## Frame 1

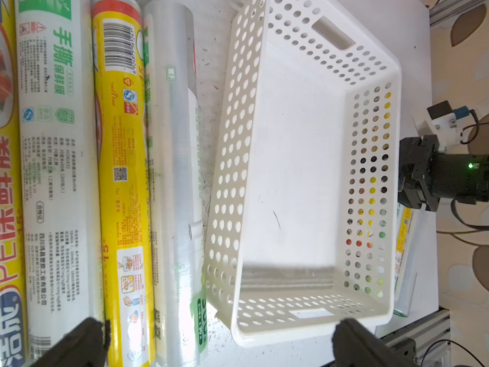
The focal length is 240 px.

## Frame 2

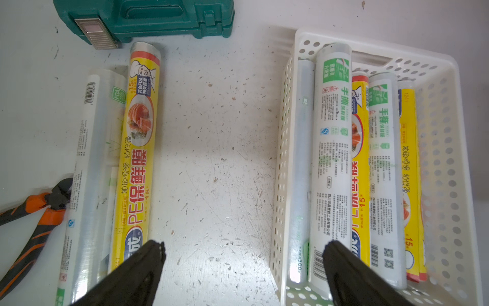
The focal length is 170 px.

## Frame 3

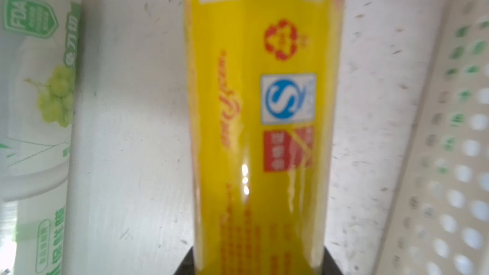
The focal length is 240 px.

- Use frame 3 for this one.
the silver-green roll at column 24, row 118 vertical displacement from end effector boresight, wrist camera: up: 3.4 cm
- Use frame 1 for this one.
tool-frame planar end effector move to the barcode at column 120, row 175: left: 8.0 cm / up: 1.3 cm
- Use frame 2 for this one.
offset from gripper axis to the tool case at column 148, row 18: left: 15.5 cm / up: 14.5 cm
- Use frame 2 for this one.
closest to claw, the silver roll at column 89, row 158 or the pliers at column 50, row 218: the silver roll
